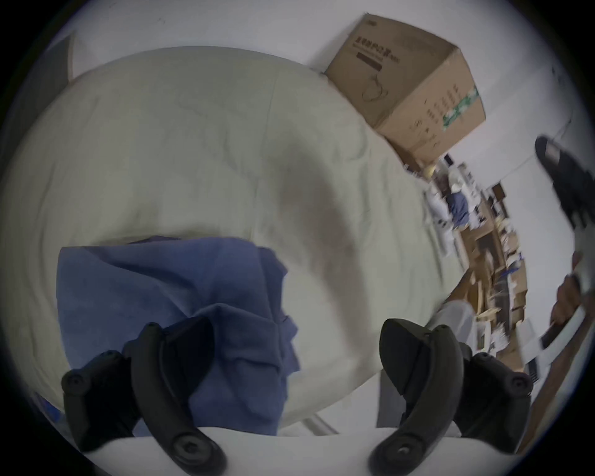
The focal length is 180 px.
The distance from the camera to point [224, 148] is 206 mm.
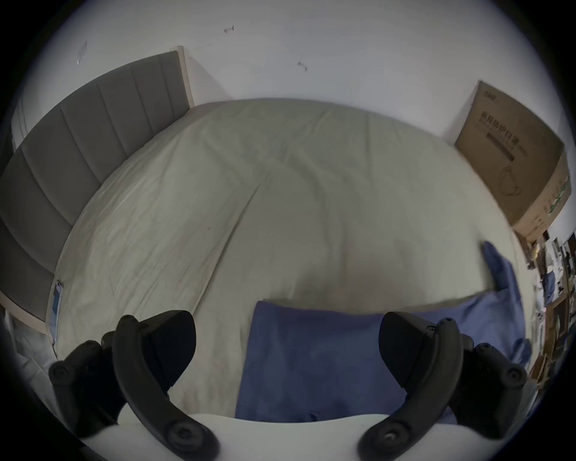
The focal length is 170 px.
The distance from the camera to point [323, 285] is 182 mm.
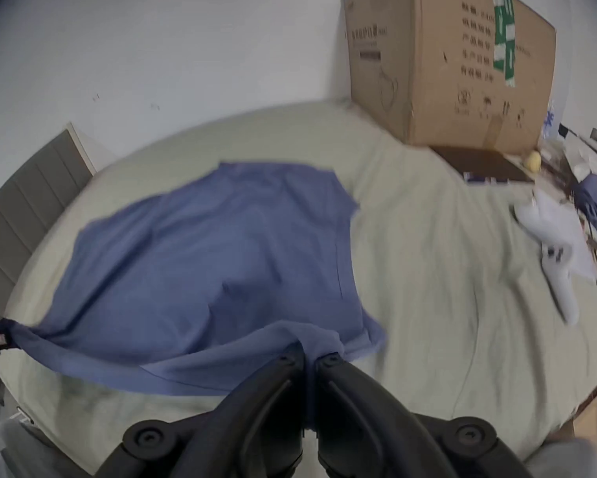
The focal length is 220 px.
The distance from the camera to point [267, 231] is 299 mm.
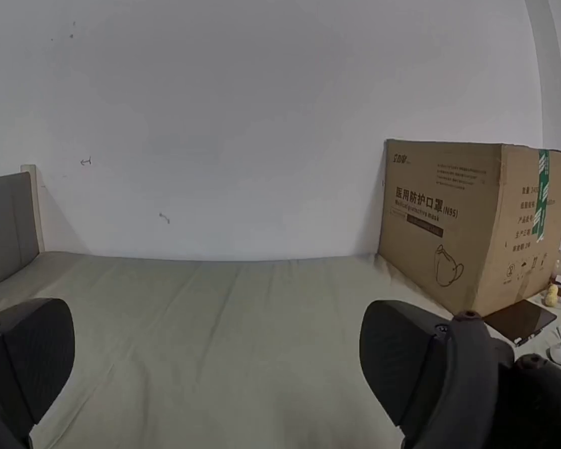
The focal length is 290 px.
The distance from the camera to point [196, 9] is 856 mm.
